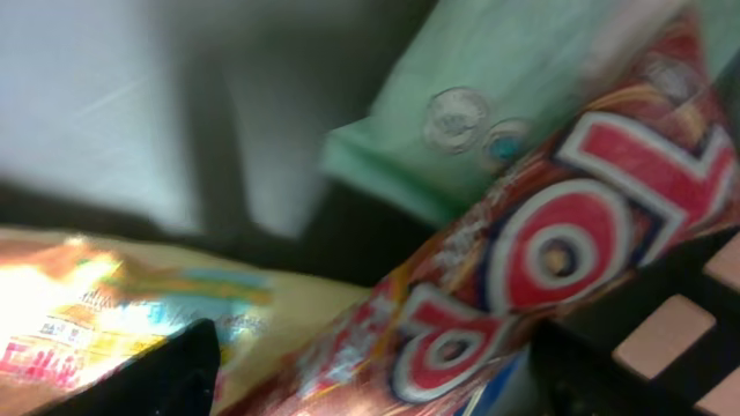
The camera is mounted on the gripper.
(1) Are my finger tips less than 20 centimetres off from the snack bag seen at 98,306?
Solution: yes
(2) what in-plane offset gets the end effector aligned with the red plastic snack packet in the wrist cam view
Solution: Move the gripper 5 centimetres right and 4 centimetres up.
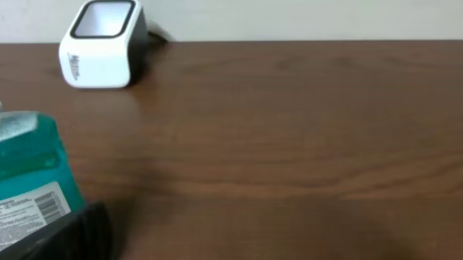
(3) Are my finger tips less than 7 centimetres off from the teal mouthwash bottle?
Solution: no
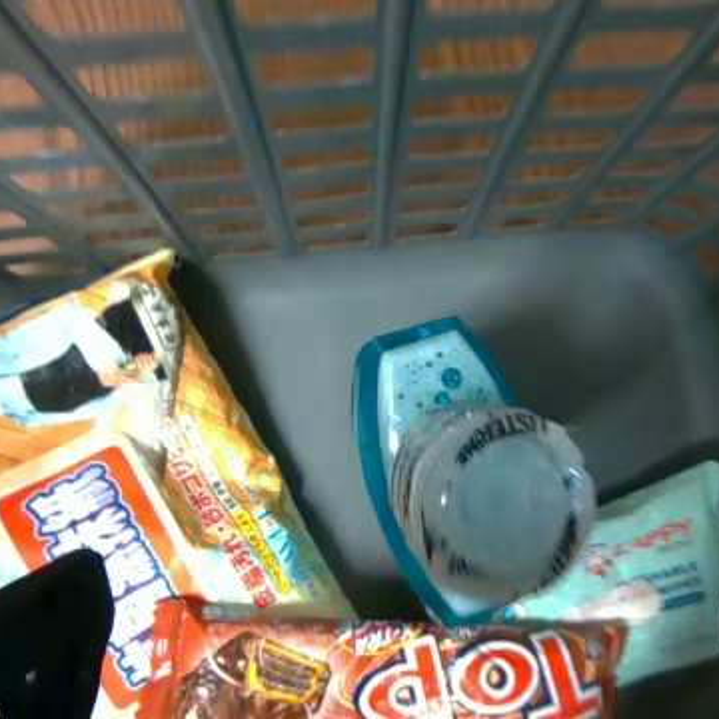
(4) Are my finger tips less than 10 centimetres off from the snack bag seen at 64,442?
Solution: no
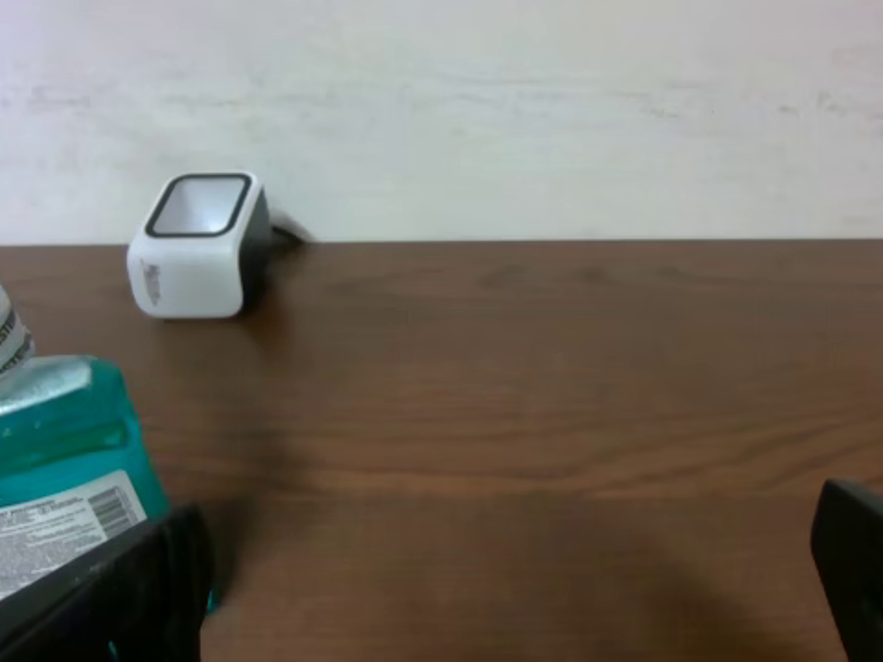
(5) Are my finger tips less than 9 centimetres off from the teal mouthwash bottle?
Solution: no
